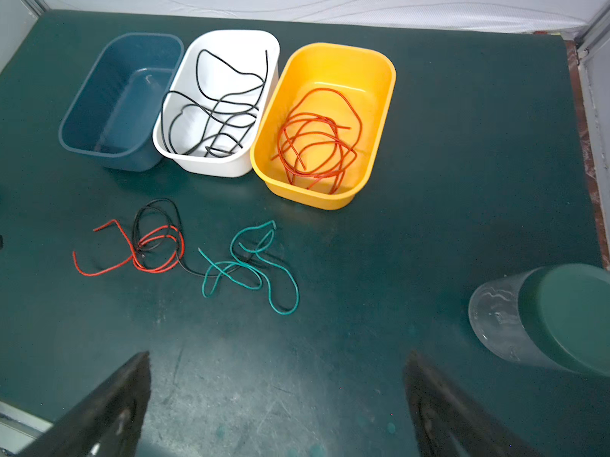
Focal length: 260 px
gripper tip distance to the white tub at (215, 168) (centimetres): 33
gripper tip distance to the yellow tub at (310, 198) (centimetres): 26
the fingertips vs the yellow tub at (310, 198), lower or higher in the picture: lower
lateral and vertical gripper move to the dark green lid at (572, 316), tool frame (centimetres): right 24 / down 7
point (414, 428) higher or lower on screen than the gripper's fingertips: lower
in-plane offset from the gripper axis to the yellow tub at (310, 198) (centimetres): right 5 / down 4
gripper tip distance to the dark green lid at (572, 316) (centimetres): 26
